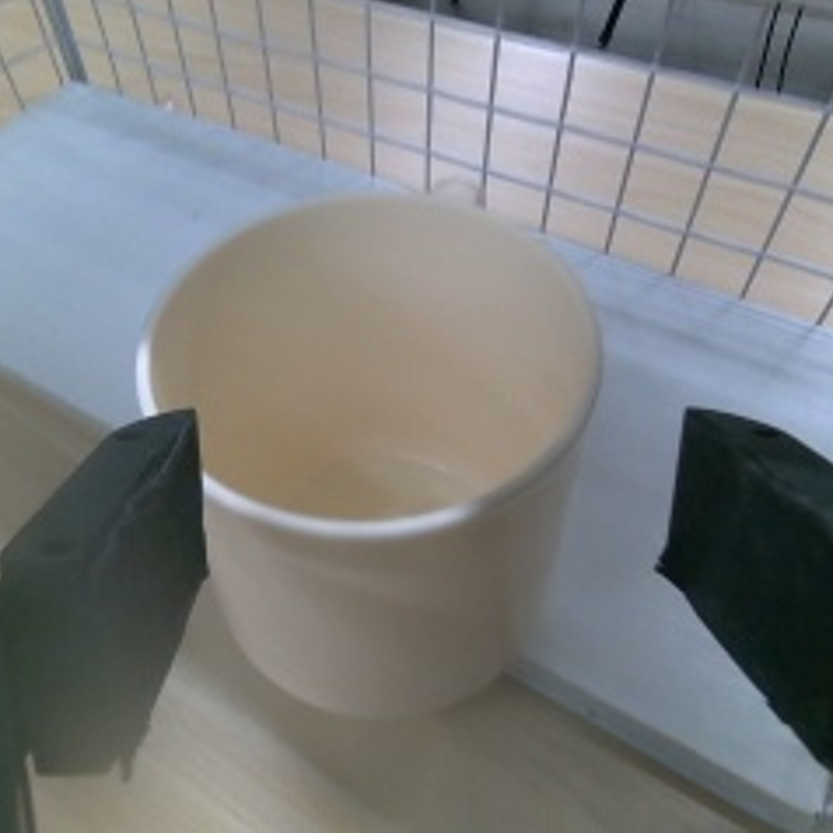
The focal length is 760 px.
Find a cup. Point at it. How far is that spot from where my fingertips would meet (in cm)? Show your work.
Where the fingertips would meet: pixel (433, 456), depth ~ 11.2 cm
Cup: pixel (372, 337), depth ~ 19.8 cm
Forward = object depth - fingertip depth = 19.8 - 11.2 = 8.6 cm
Right of the fingertips ~ -0.9 cm
Down from the fingertips ~ -2.6 cm
Straight-line distance = sqrt(forward**2 + right**2 + down**2) = sqrt(8.6**2 + (-0.9)**2 + (-2.6)**2) = 9.0 cm
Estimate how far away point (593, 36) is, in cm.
171.8
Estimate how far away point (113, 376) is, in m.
0.257
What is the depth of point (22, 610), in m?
0.066
